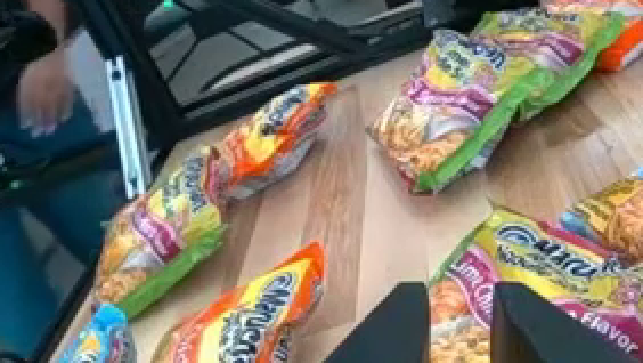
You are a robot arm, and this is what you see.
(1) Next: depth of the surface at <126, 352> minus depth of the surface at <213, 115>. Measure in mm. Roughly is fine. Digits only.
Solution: -390
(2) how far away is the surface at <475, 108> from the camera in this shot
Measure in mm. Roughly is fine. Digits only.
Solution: 456
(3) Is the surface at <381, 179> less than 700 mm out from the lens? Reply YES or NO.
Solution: YES
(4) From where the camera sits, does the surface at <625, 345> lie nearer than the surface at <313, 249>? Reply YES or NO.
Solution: YES
